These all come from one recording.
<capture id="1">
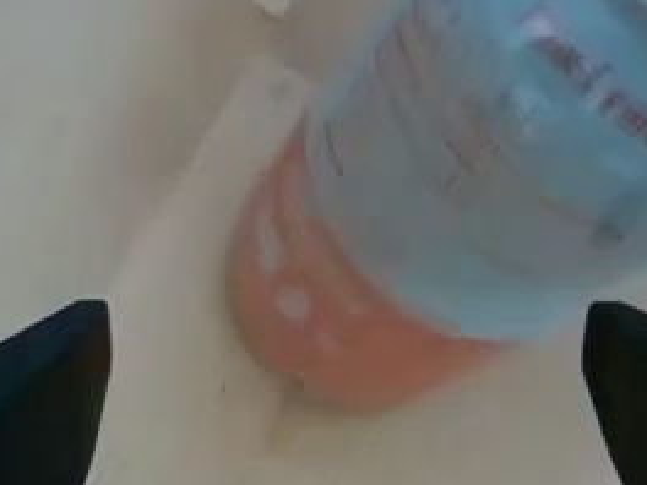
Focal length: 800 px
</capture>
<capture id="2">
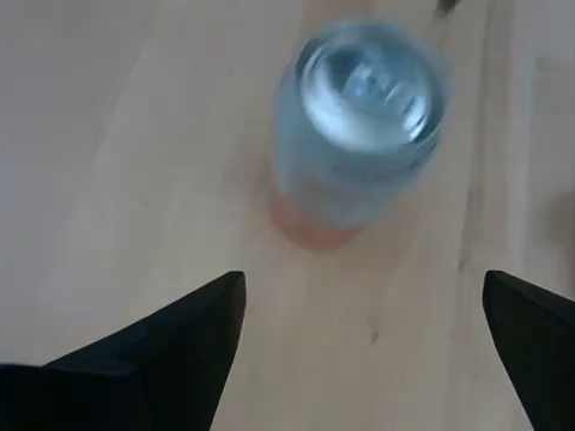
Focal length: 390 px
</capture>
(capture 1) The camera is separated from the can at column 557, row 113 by 9.6 cm.
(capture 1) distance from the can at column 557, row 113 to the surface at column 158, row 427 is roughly 11.0 cm
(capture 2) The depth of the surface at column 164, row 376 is 6.8 cm.
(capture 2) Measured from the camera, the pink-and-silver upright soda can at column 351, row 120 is 13.1 cm away.
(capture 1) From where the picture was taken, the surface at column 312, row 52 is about 23.0 cm away.
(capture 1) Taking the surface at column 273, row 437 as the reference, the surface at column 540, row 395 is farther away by 3.3 cm.
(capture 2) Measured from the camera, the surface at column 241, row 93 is 25.9 cm away.
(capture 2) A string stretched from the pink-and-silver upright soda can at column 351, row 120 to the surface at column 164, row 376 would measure 9.7 cm.
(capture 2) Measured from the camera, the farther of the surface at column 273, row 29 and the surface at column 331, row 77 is the surface at column 273, row 29.
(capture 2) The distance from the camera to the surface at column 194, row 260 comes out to 22.9 cm.
